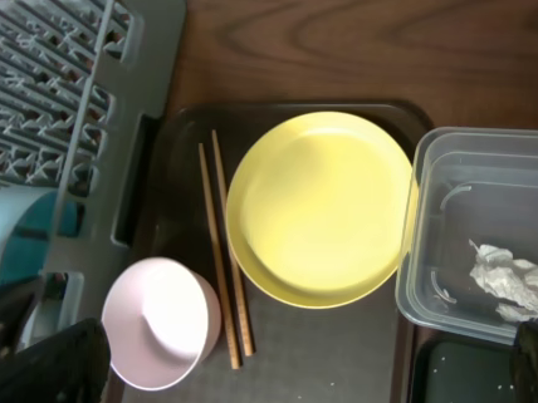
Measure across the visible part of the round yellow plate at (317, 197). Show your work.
Actual size ≈ 18.8 cm
Edge pixels: (301, 305), (331, 111)
Size in pixels = sqrt((331 - 301)^2 + (305 - 111)^2) = 196 px
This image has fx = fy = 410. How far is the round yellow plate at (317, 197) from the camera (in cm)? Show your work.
Depth = focal length * actual size / size in pixels = 410 * 18.8 / 196 = 39.3 cm
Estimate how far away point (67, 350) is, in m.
0.081
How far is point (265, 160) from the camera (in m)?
0.419
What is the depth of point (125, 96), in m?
0.435
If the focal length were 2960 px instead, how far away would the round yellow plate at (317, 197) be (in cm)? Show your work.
Depth = focal length * actual size / size in pixels = 2960 * 18.8 / 196 = 283.9 cm
